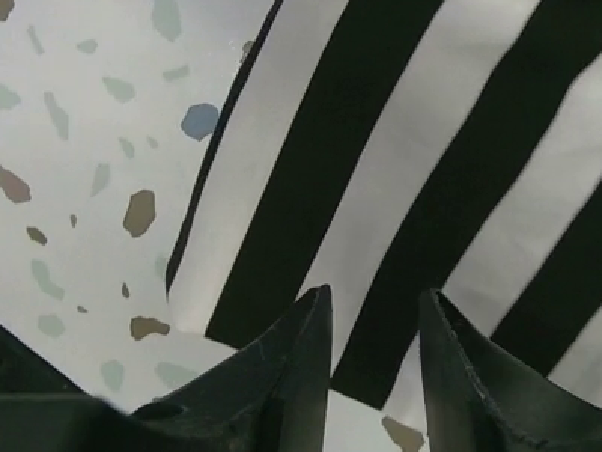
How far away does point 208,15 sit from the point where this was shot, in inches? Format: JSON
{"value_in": 8.0}

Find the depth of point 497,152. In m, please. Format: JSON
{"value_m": 0.163}

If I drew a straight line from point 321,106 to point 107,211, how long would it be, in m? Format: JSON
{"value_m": 0.109}

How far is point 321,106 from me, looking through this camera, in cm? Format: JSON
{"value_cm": 17.3}

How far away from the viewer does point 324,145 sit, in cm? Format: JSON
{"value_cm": 17.6}

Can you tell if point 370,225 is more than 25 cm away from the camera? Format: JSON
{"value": false}

